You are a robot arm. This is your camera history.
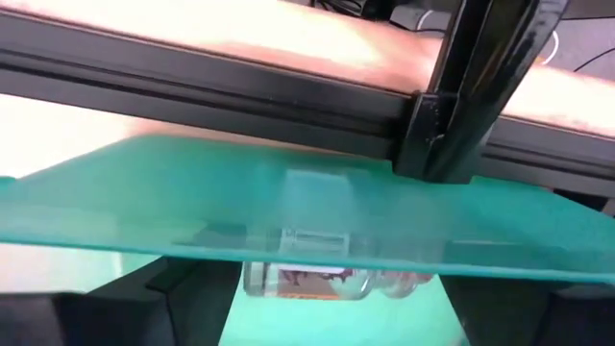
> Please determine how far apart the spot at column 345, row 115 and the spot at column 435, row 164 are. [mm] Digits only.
30
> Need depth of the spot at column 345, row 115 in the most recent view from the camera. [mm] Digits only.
90
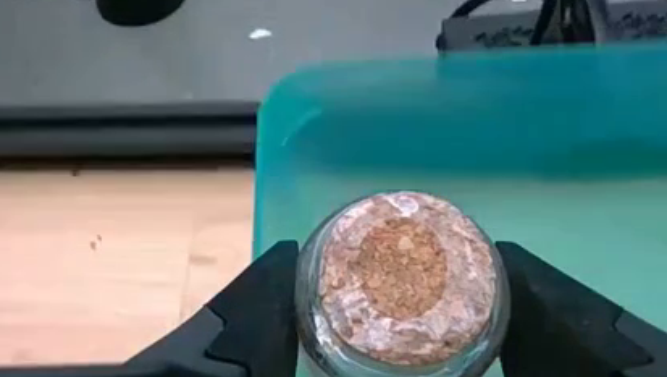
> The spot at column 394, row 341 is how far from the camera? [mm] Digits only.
79
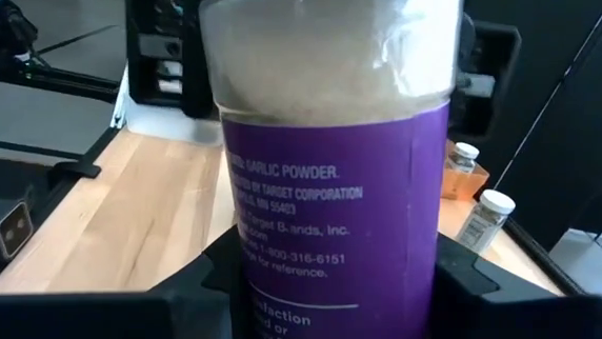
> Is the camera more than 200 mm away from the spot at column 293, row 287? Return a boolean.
false
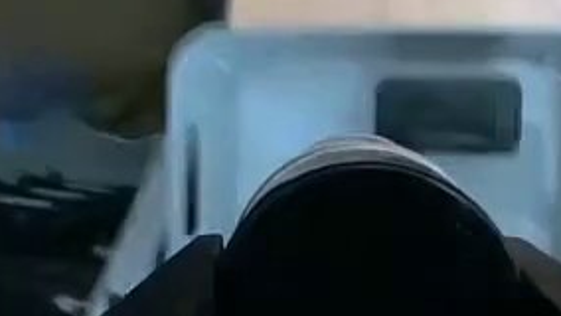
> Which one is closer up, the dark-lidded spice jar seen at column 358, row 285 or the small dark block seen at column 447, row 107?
dark-lidded spice jar
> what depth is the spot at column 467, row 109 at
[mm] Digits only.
252
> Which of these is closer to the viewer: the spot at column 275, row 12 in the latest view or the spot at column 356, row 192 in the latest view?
spot at column 356, row 192 in the latest view
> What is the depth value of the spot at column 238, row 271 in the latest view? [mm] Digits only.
88
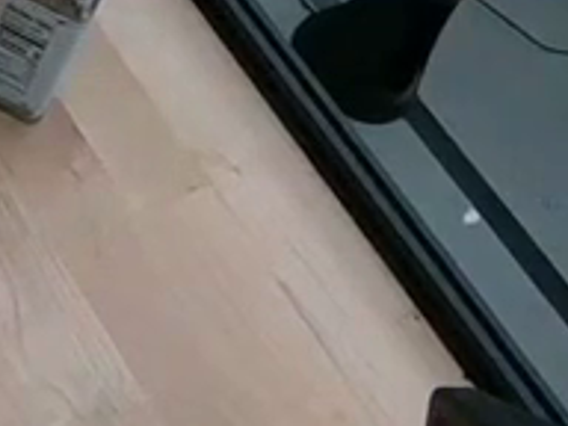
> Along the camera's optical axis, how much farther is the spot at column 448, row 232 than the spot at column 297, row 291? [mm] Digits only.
1349
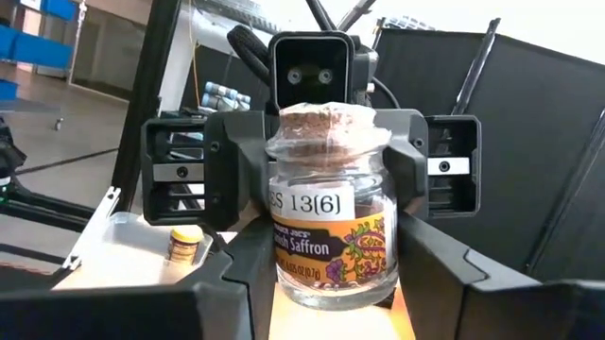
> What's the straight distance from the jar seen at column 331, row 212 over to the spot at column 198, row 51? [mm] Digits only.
4452
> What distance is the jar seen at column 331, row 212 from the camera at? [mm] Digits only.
82
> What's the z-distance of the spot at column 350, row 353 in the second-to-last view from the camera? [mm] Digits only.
471
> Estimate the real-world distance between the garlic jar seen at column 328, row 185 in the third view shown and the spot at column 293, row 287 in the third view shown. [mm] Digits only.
21
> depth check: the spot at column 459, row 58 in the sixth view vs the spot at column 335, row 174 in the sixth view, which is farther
spot at column 459, row 58 in the sixth view
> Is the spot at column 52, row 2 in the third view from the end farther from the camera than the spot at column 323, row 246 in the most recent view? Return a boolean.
true
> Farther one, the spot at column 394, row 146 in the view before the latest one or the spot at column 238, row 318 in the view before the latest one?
spot at column 394, row 146 in the view before the latest one
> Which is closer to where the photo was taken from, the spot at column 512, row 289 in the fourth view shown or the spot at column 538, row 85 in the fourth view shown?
spot at column 512, row 289 in the fourth view shown
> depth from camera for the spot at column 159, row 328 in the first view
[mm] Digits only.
56
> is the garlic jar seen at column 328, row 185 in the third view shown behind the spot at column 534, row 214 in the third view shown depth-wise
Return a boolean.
false
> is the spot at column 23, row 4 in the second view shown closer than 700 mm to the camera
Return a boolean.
false
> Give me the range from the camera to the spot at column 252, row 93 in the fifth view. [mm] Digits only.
530
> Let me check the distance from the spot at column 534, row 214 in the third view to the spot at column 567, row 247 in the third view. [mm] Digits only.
999
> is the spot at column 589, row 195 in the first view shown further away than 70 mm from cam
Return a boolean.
true
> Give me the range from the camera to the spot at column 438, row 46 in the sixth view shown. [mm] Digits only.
1307
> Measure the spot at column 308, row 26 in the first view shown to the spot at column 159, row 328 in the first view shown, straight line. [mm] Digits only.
82
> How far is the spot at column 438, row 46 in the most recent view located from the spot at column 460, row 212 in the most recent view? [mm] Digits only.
1356
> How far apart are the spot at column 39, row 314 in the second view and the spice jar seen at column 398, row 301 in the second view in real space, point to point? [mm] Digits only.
157
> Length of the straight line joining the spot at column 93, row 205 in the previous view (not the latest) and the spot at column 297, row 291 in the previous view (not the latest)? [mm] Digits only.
107
